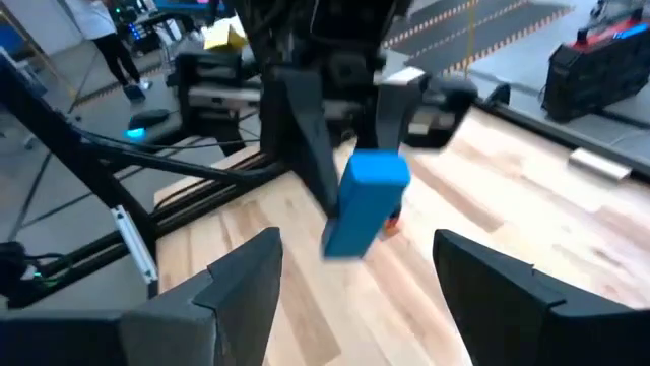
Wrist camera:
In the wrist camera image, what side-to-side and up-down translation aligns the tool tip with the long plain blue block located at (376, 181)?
About 8 millimetres right and 10 millimetres up.
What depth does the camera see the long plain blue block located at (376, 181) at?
Close to 135 millimetres.
